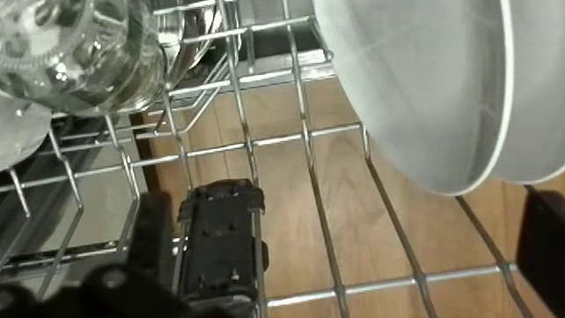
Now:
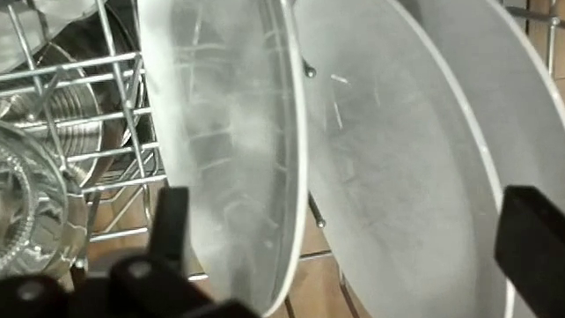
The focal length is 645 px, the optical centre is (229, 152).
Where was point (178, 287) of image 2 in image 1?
on the gripper
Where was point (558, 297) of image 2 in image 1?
on the gripper
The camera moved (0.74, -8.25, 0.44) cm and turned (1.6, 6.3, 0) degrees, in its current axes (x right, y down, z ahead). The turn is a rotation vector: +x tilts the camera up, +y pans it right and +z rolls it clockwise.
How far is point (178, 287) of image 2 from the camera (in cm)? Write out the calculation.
Match in image 1: it moves with the camera, so can't triangulate
Depth ≈ 11.2 cm
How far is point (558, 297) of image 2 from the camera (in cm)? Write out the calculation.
Match in image 1: it moves with the camera, so can't triangulate
Depth ≈ 13.4 cm
